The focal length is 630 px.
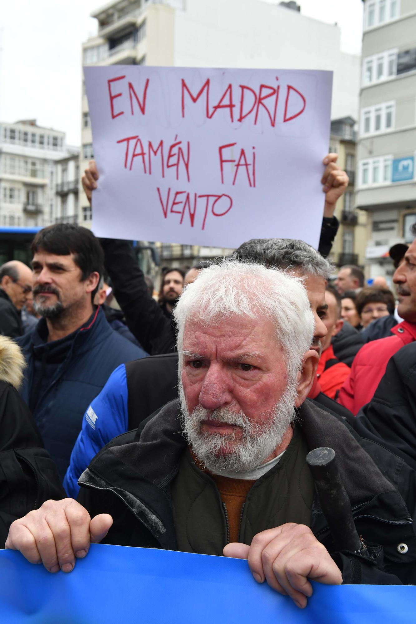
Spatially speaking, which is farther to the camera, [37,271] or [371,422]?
[37,271]

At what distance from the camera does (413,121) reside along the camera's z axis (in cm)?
2998

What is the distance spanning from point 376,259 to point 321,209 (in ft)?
104

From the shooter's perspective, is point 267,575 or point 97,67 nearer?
point 267,575

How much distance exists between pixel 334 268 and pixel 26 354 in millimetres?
1671

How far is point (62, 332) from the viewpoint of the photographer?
337 centimetres

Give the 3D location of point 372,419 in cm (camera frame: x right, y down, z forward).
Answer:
(54, 35, 207)

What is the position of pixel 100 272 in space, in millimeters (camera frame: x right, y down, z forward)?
(-617, -227, 3584)

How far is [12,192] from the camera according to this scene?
7494 cm

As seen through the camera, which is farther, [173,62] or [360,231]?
[360,231]

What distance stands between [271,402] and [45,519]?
25.1 inches

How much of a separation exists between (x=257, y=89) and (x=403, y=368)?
5.25 feet

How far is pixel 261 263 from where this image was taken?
7.17ft

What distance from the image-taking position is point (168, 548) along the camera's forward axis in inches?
64.1

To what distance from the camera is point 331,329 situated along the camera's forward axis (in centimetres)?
373

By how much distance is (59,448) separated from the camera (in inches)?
113

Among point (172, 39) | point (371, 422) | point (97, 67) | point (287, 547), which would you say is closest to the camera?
point (287, 547)

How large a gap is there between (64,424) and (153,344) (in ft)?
2.84

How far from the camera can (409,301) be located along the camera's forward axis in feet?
9.50

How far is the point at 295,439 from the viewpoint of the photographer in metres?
1.84

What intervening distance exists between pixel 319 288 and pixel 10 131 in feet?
265

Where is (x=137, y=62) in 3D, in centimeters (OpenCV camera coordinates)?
(-510, -1815, 4553)

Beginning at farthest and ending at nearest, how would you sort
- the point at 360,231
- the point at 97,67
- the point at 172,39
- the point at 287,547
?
the point at 360,231 > the point at 172,39 > the point at 97,67 > the point at 287,547
